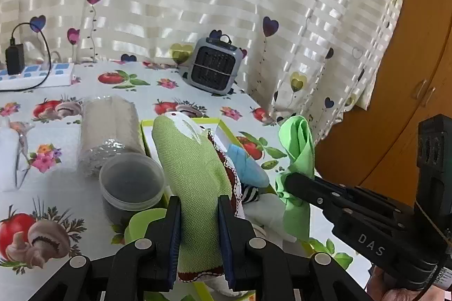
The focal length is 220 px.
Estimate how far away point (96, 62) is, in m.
0.519
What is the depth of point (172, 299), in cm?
18.0
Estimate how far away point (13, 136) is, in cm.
20.3
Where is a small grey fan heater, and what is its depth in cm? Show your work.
Pixel: (215, 70)
Endpoints: (191, 53), (238, 71)
Span in the image = √((238 − 191)² + (71 − 53)²) = 50 px
Physical span ≈ 12.3 cm
Depth = focal length × physical span ÷ span in the image = 220 × 12.3 ÷ 50 = 54.1 cm
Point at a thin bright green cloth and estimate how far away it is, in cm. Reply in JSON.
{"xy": [297, 150], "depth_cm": 17.9}
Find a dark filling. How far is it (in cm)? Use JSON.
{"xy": [131, 185], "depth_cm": 20.7}
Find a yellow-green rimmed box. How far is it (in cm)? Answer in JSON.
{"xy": [222, 127], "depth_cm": 38.8}
